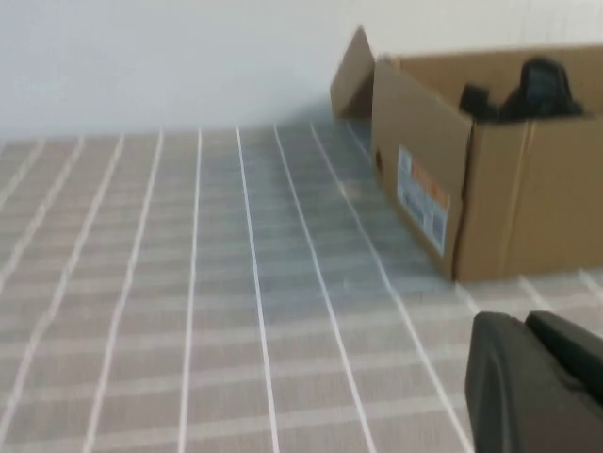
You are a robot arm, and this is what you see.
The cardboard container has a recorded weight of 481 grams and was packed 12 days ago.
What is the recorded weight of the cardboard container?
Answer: 481 grams
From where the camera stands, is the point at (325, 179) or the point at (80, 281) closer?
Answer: The point at (80, 281).
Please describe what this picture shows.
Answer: The picture shows an open cardboard box with dark contents on a tiled surface marked by pale lines, with part of a dark gripper at the lower right.
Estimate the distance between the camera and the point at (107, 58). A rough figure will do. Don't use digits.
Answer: Six hundred seventy-five millimetres.
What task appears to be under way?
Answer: The task is not clear from the picture, although it may involve the open cardboard box and the dark items inside it.
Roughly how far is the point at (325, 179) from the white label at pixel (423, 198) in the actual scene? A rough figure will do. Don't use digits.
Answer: One hundred sixty-four millimetres.
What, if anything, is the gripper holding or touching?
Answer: The gripper does not appear to be holding or touching anything.
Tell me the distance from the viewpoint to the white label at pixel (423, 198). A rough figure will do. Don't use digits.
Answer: Four hundred forty-eight millimetres.
